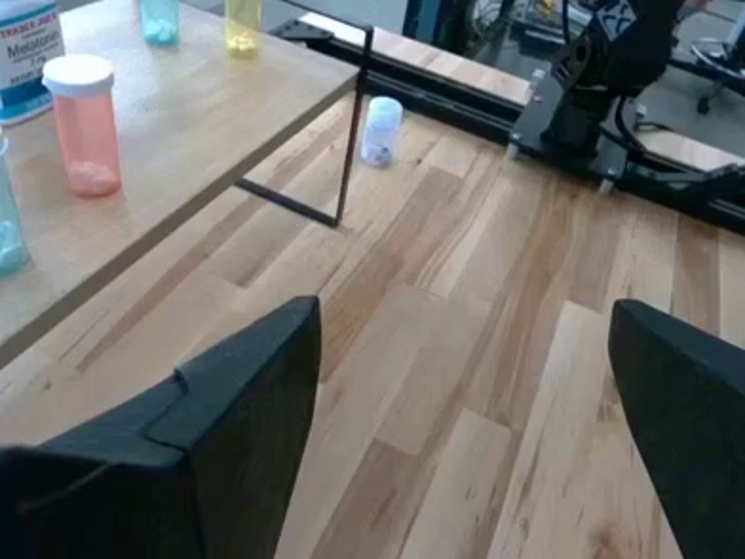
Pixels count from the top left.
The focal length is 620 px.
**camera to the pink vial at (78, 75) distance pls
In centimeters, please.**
25.5cm.

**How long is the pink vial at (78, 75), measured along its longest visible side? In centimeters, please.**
6.4cm.

